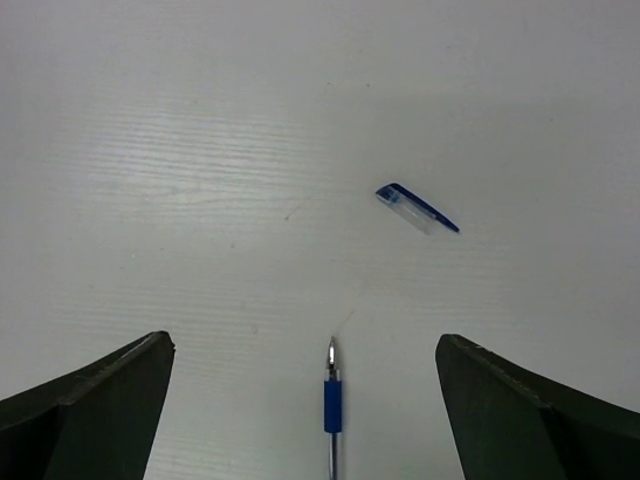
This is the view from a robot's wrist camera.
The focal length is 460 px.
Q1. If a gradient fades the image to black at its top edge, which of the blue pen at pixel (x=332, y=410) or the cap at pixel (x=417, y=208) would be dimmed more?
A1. the cap

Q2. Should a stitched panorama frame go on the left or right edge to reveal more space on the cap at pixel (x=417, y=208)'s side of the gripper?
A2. right

